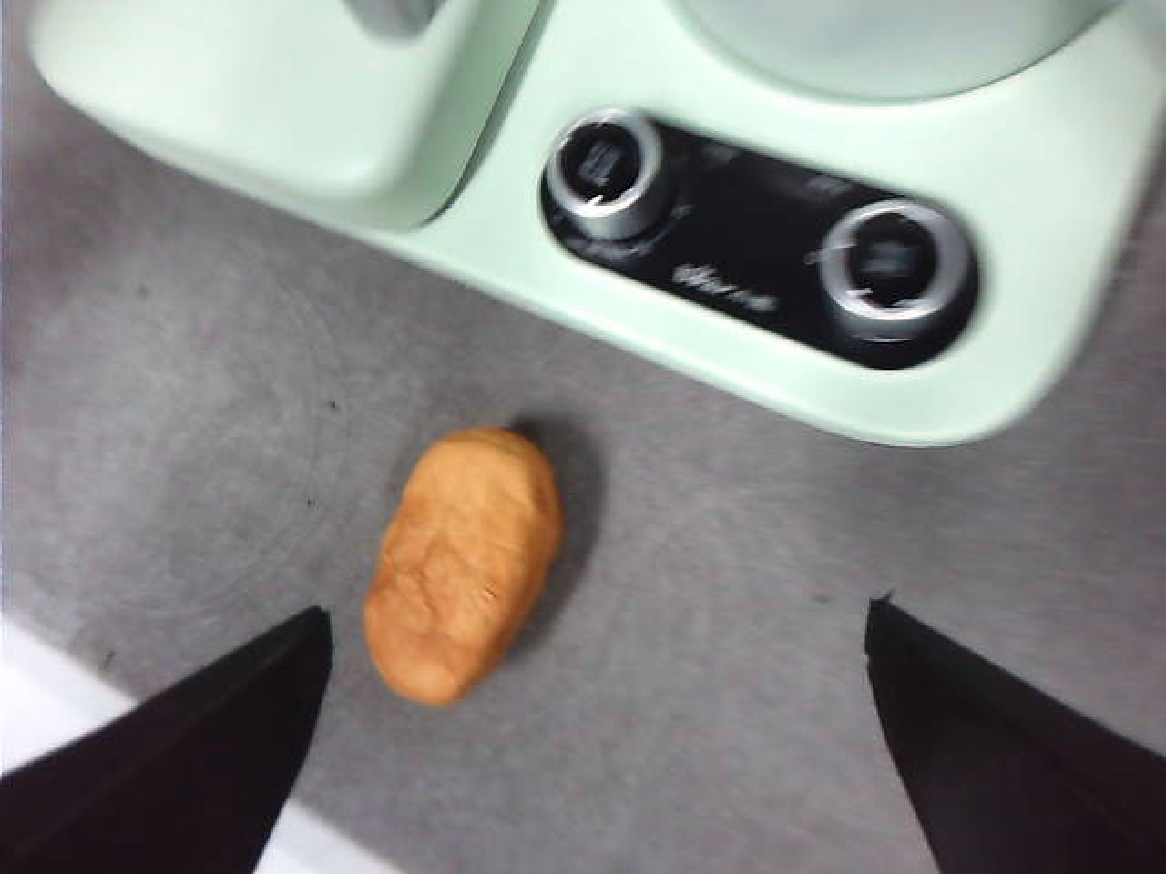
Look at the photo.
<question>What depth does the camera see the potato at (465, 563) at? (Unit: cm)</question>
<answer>~26.4 centimeters</answer>
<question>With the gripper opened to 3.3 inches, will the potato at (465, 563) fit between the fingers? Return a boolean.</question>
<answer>True</answer>
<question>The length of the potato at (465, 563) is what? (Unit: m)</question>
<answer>~0.093 meters</answer>
